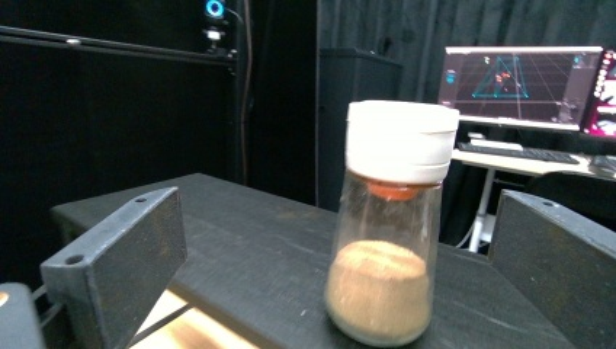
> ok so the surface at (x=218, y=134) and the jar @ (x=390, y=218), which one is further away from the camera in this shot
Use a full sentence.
When the surface at (x=218, y=134) and the jar @ (x=390, y=218) are compared by camera distance, the farther is the surface at (x=218, y=134).
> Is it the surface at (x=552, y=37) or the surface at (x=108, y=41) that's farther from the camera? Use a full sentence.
Of the pair the surface at (x=552, y=37) and the surface at (x=108, y=41), the one farther out is the surface at (x=552, y=37).
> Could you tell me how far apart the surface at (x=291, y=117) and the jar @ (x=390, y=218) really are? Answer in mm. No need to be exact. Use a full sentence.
The distance of the surface at (x=291, y=117) from the jar @ (x=390, y=218) is about 1254 mm.
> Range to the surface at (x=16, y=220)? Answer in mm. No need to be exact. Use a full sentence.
The depth of the surface at (x=16, y=220) is 927 mm.
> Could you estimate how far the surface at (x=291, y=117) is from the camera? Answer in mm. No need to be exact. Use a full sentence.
The surface at (x=291, y=117) sits 1376 mm from the camera.
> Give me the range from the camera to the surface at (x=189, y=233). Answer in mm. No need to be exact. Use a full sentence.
From the viewpoint of this photo, the surface at (x=189, y=233) is 296 mm away.
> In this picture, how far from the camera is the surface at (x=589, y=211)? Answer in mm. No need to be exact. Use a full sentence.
The surface at (x=589, y=211) sits 919 mm from the camera.
